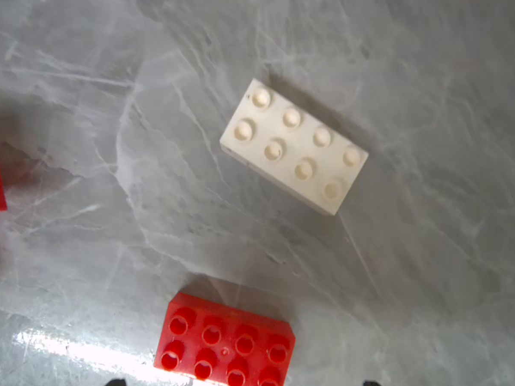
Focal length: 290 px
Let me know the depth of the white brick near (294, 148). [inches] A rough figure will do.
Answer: ~5 inches
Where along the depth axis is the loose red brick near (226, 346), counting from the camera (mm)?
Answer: ~140 millimeters
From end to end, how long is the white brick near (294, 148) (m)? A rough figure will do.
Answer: ~0.06 meters
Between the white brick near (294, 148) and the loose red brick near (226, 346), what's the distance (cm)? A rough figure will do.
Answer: ~9 centimeters
